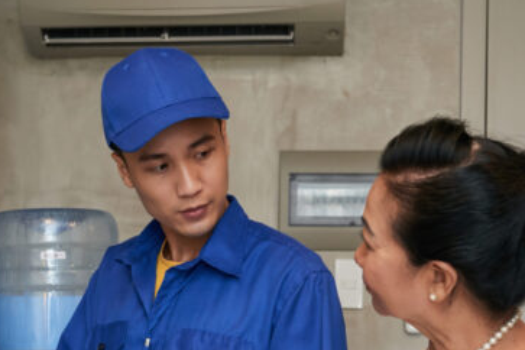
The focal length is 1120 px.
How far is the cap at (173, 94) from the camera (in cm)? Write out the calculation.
Endpoints: (103, 135), (219, 94)
True size ≈ 17.2 cm
Size in the image = √((219 − 103)² + (135 − 94)²) = 123 px
Depth = focal length × true size ÷ size in the image = 1120 × 17.2 ÷ 123 = 156.6 cm
